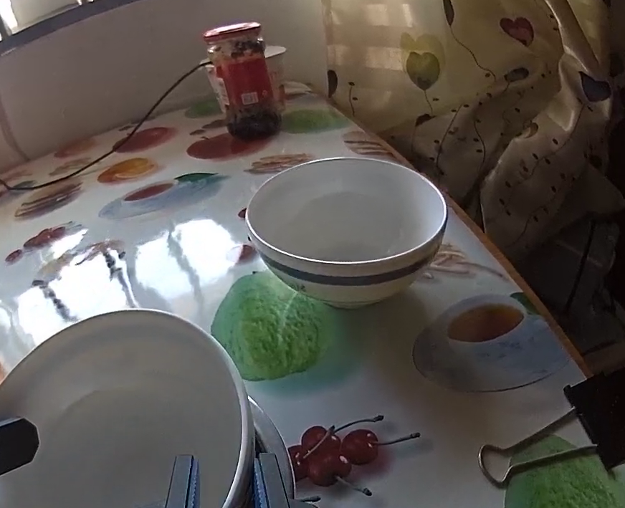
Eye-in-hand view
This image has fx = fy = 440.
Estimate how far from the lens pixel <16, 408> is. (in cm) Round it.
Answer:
13 cm.
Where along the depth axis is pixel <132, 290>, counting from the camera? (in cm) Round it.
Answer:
30 cm.
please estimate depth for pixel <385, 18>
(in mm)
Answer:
519 mm.
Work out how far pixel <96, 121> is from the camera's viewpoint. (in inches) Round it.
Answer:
26 in.
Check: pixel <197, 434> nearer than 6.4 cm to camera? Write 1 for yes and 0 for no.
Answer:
0
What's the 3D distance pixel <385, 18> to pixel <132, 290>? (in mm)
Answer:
467 mm.
